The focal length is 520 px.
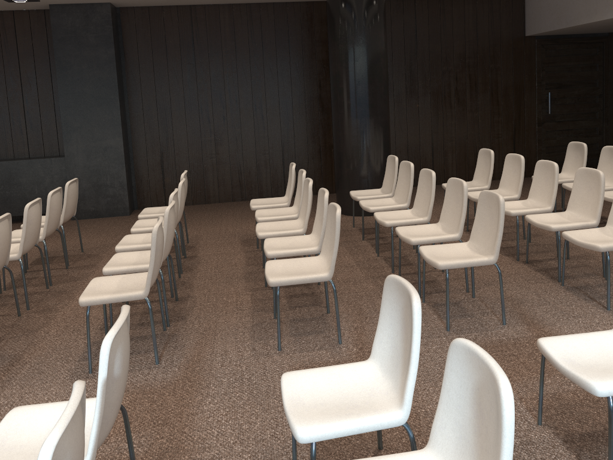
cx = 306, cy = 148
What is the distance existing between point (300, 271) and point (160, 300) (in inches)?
42.6

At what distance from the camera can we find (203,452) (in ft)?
8.31

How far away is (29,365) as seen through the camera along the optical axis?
3.48 m

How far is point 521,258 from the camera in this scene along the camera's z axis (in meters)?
5.05

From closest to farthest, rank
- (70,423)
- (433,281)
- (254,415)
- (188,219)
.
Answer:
(70,423) < (254,415) < (433,281) < (188,219)

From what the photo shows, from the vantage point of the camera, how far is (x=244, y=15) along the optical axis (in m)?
8.29

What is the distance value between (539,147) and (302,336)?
7.06m

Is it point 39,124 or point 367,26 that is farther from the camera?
point 39,124

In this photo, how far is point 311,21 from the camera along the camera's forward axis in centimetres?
845

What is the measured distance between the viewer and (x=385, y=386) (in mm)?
2185

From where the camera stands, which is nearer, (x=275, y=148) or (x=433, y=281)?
(x=433, y=281)

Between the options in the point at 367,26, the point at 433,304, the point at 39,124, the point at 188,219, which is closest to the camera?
the point at 433,304

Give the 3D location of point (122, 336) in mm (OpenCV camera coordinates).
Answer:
(-686, 700, 1954)

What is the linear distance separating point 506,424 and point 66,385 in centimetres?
281

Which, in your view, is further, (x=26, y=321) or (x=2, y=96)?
(x=2, y=96)

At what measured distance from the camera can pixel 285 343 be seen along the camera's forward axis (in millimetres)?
3592

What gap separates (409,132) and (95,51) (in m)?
5.10

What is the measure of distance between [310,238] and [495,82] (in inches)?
232

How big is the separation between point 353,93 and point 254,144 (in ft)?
7.42

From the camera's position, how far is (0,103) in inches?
311

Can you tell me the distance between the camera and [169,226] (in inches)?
158

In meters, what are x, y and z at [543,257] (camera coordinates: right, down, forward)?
(2.29, 1.04, 5.05)

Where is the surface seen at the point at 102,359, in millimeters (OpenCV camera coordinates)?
(-701, 724, 1804)
